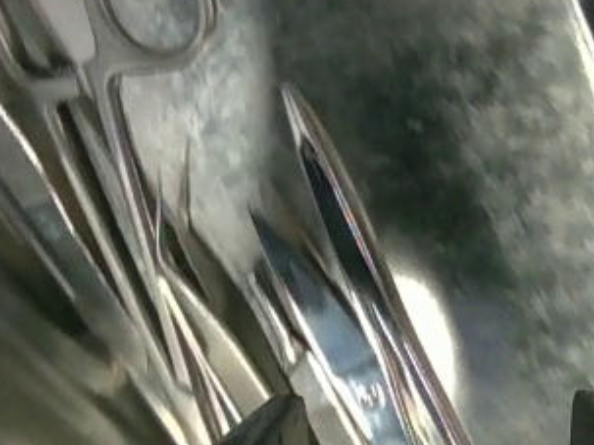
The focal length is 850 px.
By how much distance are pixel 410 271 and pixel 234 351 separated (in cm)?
4.1

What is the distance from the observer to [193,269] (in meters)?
0.176

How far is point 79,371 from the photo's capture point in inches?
7.29

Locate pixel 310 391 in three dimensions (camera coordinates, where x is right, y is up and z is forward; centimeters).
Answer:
(0.3, -3.6, 18.1)

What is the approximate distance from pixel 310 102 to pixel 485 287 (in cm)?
4.9

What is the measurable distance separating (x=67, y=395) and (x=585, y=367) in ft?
0.354

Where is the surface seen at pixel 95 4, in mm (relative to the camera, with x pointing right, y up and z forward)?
(-34, 38, 161)

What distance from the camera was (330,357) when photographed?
177 millimetres

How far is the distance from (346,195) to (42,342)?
7.1cm

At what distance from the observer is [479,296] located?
16.7cm

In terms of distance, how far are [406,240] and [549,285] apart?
30 millimetres

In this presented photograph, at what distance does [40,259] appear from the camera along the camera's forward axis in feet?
0.599

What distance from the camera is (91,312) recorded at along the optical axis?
18.4cm

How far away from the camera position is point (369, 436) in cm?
18.3

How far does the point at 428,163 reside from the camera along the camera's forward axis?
16.0 cm

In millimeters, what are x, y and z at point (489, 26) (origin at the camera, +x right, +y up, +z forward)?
(35, 35, 151)

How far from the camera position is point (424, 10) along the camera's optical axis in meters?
0.152

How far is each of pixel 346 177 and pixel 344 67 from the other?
2.0 centimetres

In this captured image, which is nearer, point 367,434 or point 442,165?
point 442,165
